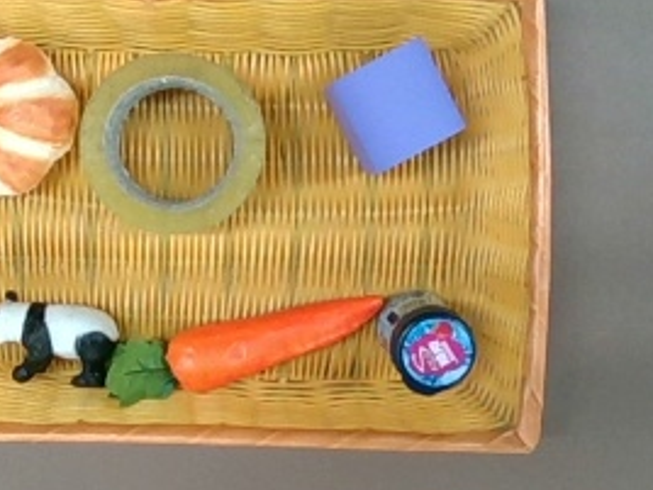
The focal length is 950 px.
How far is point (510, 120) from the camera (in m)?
0.58
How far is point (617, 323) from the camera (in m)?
0.63
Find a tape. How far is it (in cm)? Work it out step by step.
Pixel: (144, 79)
Opposite edges: (81, 143), (264, 143)
Size in pixels = 264 - 81 = 183 px
Actual size ≈ 11.2 cm
Depth = focal length * actual size / size in pixels = 950 * 11.2 / 183 = 58.1 cm
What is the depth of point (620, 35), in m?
0.61
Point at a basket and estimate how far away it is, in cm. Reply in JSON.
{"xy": [451, 225], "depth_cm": 62.2}
